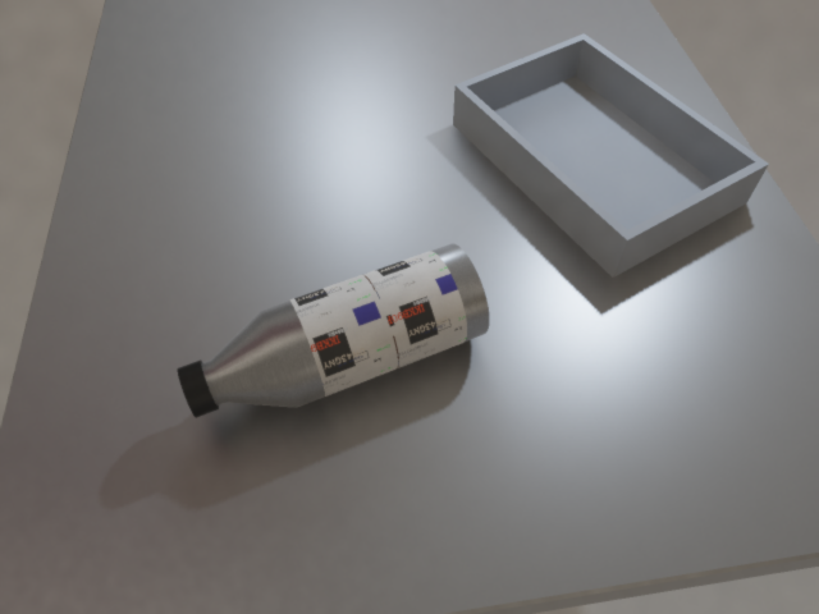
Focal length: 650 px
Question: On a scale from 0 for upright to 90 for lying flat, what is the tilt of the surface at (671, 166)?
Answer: Roughly 90 deg

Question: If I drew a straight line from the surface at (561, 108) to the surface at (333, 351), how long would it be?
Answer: Roughly 327 mm

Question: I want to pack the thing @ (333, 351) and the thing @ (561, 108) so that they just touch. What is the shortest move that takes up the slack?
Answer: Roughly 102 mm

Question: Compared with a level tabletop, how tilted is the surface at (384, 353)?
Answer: Roughly 71 deg

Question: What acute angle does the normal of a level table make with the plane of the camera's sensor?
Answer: Roughly 54 deg

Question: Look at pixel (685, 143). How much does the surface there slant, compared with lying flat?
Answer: Roughly 90 deg

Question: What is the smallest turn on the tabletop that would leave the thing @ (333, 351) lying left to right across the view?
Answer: Roughly 24 deg

